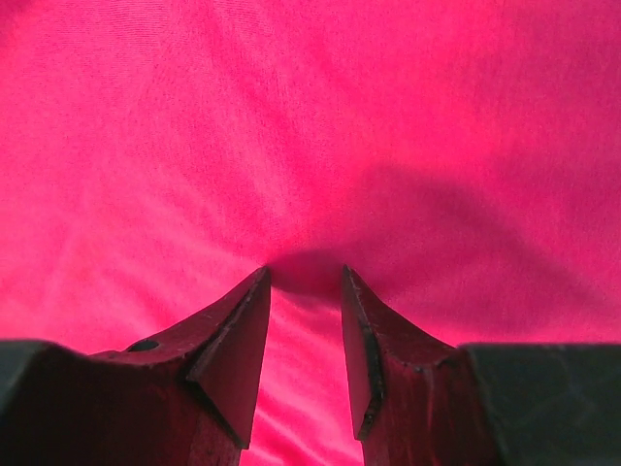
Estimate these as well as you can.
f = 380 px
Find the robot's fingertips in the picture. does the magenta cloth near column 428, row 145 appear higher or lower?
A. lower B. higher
B
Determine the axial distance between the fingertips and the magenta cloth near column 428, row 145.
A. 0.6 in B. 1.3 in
A
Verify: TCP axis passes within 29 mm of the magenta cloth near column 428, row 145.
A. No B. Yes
A
